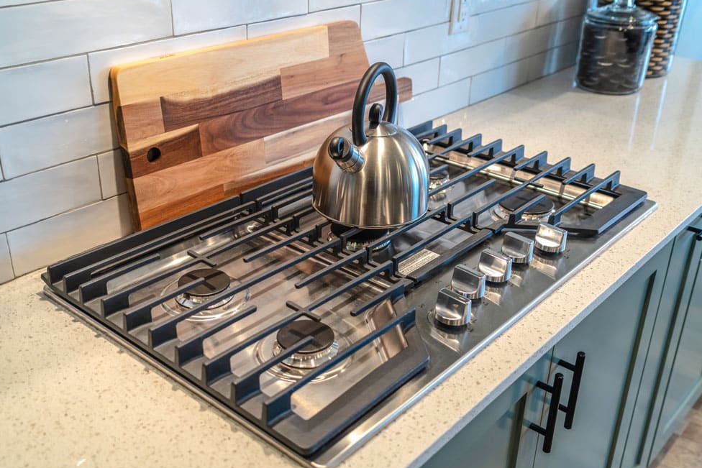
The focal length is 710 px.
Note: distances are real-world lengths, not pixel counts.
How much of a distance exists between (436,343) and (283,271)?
30 centimetres

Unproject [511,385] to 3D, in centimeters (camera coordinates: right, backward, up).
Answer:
(22, -96, -20)

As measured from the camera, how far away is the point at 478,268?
108cm

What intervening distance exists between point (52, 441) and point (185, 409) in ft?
0.47

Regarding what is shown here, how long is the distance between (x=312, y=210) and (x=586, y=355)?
522 mm

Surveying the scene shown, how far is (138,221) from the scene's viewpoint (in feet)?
3.77

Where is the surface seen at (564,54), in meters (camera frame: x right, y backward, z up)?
(0.68, -2.26, 0.57)

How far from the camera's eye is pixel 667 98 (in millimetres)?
1992

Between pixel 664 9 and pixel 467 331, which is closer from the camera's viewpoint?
pixel 467 331

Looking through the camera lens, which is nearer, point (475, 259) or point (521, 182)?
point (475, 259)

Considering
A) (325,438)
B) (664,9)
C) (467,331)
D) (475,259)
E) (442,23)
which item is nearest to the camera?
(325,438)

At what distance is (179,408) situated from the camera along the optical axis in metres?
0.82

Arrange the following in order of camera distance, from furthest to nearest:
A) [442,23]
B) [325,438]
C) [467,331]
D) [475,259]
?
[442,23] → [475,259] → [467,331] → [325,438]

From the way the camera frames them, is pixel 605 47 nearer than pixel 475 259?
No

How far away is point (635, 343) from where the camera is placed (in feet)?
4.61

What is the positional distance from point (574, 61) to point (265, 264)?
1583mm

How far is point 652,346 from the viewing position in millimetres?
1500

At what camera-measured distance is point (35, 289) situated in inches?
41.6

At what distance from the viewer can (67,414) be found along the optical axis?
815 millimetres

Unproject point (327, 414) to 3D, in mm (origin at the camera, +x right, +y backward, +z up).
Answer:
(-26, -780, -197)

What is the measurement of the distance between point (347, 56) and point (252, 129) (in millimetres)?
290

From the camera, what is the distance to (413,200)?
3.58 feet

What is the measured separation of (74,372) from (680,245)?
3.74 ft
